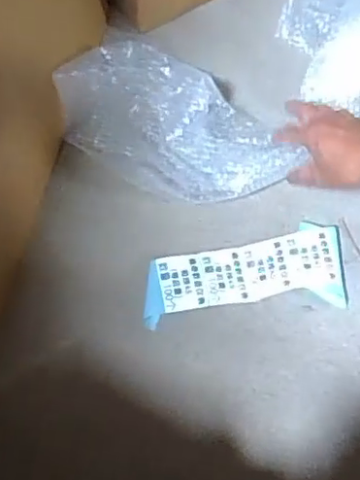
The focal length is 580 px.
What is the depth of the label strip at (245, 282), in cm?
78.5
